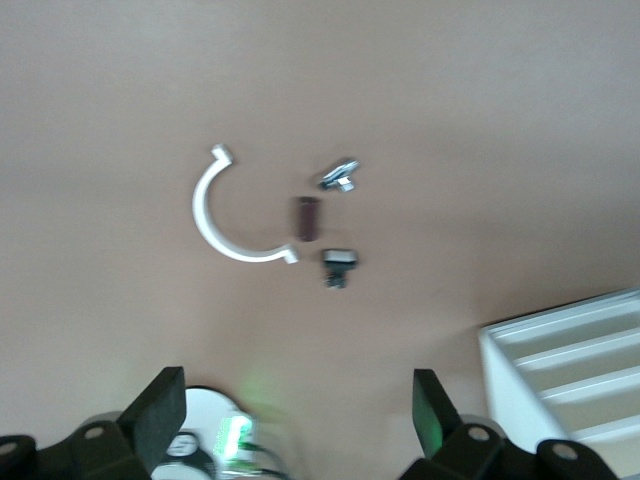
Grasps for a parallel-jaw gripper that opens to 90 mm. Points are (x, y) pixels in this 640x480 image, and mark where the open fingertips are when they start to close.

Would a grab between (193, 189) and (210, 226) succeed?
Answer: No

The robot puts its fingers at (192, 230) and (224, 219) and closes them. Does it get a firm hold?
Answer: Yes

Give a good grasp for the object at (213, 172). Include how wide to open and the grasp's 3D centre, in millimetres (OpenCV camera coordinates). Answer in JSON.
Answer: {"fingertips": [[204, 237], [222, 227]], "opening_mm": 33, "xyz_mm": [-164, -17, 578]}

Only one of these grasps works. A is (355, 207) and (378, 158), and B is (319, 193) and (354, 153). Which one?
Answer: B

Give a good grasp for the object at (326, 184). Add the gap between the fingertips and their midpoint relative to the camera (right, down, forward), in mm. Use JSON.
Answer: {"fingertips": [[338, 150], [340, 199]], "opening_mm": 70, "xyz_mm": [23, -98, 551]}

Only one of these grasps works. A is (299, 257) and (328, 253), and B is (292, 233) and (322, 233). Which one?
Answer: B

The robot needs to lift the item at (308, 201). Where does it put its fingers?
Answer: [[292, 216], [323, 218]]

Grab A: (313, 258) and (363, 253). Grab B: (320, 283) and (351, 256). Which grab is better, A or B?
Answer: A

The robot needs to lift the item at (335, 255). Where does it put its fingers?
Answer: [[317, 268], [364, 262]]

